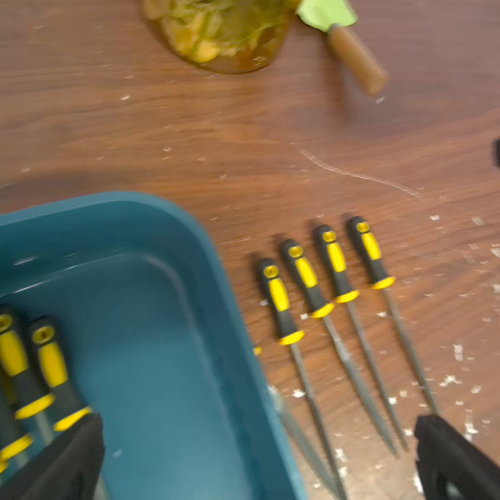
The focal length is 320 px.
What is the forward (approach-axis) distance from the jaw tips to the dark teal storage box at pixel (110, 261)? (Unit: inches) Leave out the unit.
5.1
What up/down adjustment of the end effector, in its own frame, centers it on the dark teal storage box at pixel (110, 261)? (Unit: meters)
0.025 down
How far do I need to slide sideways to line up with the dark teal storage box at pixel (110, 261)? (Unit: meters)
0.100 left
